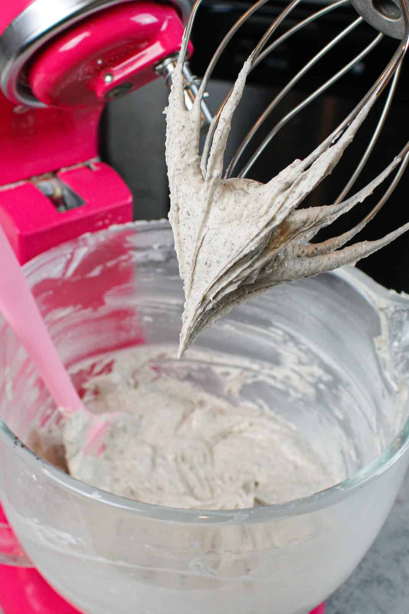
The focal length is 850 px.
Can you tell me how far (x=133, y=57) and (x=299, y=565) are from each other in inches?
14.2

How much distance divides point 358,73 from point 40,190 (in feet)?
3.37

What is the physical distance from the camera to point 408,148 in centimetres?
44

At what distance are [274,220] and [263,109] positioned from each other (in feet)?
4.07

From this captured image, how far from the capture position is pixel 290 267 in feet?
1.62

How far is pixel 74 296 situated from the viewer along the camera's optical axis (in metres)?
0.72

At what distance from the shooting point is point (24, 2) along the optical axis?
0.57 m

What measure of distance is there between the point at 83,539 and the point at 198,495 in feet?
0.58

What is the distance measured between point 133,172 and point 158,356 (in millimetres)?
1055

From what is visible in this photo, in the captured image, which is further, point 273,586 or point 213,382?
point 213,382

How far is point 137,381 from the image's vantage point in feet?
2.51

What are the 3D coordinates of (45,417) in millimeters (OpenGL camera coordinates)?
(-134, -93, -719)

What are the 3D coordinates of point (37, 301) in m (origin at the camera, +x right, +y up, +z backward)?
(-0.14, 0.00, -0.70)

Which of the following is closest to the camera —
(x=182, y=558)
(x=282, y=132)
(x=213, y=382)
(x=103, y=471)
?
(x=182, y=558)

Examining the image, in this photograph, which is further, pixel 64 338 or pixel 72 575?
pixel 64 338

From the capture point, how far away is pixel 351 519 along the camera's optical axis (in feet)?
1.70

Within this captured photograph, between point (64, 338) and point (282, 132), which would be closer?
point (64, 338)

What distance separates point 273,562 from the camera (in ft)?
1.66

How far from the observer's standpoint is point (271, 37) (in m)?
1.56

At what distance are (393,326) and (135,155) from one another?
1201 mm

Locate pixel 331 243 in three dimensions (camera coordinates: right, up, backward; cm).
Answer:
(7, 4, -51)

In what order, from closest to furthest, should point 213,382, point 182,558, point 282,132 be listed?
point 182,558 → point 213,382 → point 282,132

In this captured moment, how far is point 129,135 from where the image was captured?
1730 millimetres
